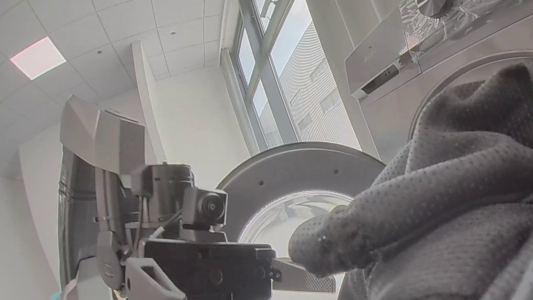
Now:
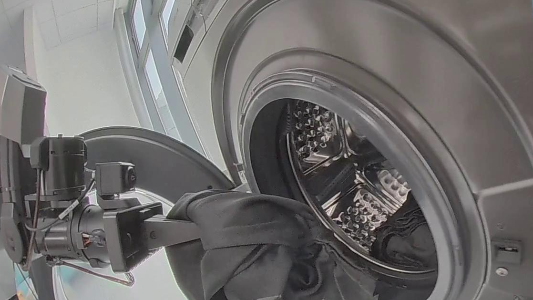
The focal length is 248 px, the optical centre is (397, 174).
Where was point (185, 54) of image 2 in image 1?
[378, 87]
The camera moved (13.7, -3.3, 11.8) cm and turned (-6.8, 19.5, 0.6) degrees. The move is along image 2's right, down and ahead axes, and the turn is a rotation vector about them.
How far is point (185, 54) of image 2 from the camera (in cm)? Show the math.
Same point in image 1: (378, 87)
Lens distortion: too large to triangulate
Estimated depth ≈ 28.1 cm
